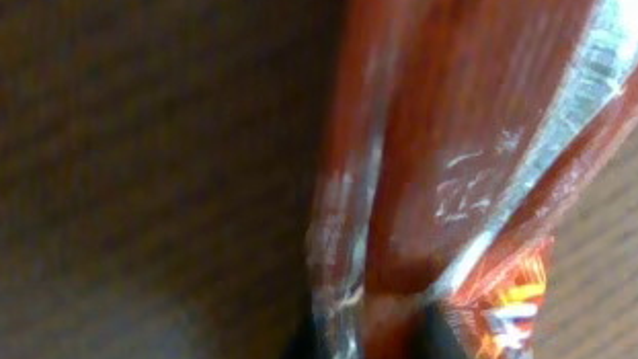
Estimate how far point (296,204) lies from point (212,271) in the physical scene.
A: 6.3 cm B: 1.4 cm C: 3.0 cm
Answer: B
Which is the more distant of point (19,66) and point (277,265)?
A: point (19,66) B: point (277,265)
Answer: B
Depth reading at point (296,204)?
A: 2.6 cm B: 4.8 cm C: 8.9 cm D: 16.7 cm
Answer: C
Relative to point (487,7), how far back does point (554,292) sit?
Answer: 3.1 cm
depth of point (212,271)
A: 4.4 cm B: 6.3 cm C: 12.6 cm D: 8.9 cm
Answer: D
